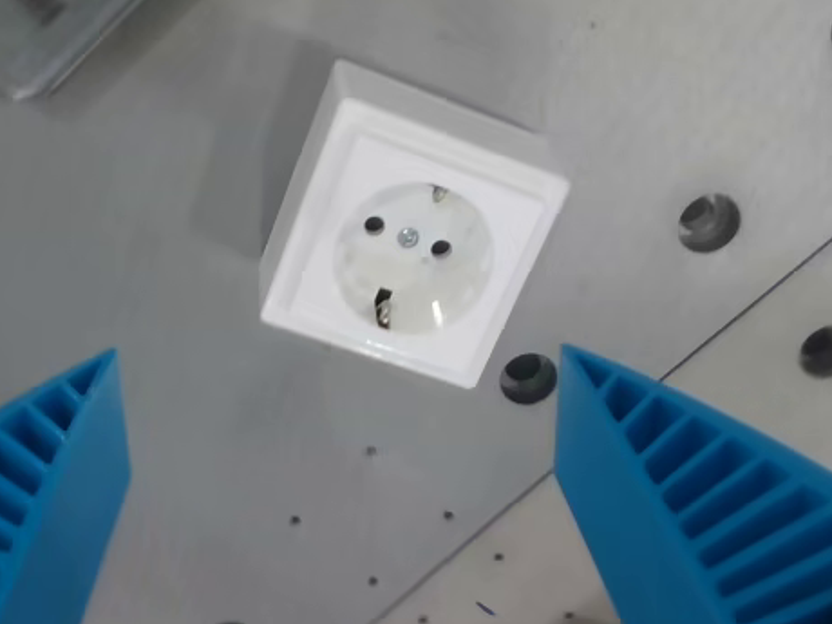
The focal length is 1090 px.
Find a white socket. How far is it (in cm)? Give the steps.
Position in the image: (422, 205)
Edges: (365, 354), (459, 107)
Size in pixels = √((459 − 365)² + (354 − 107)²) = 264 px
Physical size ≈ 7.2 cm
Depth = focal length × physical size / size in pixels = 1090 × 7.2 / 264 = 29.7 cm
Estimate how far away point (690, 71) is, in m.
0.309
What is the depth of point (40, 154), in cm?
30.9
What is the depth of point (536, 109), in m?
0.311
